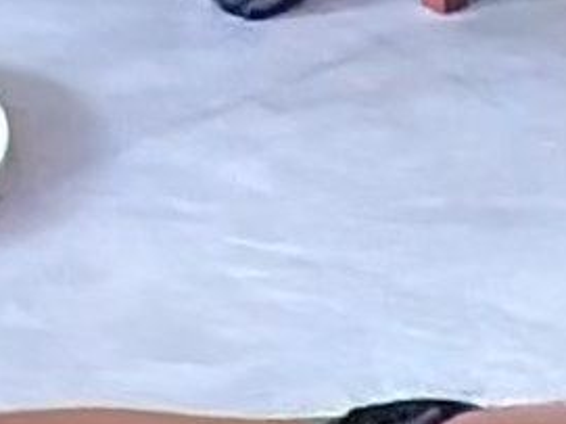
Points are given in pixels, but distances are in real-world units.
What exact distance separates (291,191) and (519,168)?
0.823 ft

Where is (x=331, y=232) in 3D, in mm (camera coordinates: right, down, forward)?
(44, 19, 1467)

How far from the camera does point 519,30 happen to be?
5.944 ft

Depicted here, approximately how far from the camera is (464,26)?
177.8 centimetres

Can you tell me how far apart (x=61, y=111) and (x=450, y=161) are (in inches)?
15.36

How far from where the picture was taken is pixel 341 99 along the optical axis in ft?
5.319

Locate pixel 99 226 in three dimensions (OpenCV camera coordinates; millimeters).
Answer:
(-158, 12, 1390)

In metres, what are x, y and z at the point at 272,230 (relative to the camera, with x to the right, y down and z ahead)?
(-0.009, 0.017, 1.452)

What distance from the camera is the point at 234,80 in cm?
158.0

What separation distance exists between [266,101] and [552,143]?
30.4 cm

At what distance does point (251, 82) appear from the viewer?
5.238 feet

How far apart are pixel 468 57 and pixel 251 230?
0.421 metres

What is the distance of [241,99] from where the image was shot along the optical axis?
1.571 meters

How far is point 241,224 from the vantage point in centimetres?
145.1

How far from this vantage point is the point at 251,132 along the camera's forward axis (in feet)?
5.063

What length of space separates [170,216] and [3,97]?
18.5cm

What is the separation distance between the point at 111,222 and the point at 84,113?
129mm

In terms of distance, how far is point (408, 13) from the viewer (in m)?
1.750
